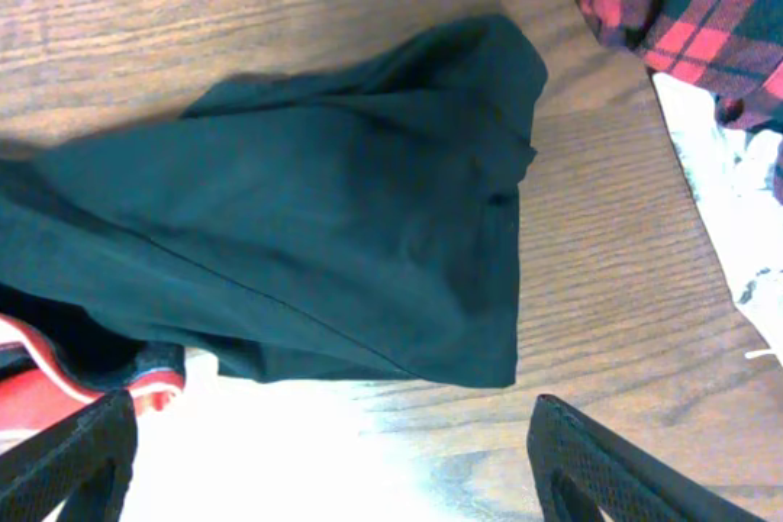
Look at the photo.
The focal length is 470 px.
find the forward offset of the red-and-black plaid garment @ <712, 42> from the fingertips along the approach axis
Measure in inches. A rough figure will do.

7 inches

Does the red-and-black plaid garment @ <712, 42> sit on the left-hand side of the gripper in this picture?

No

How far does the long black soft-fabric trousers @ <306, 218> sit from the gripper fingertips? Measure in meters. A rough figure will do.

0.15 meters

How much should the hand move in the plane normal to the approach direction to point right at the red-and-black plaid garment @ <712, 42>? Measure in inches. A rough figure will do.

7 inches to the right and 3 inches up

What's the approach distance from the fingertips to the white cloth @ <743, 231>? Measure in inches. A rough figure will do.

6 inches

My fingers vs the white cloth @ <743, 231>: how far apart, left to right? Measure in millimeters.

212 millimeters to the right

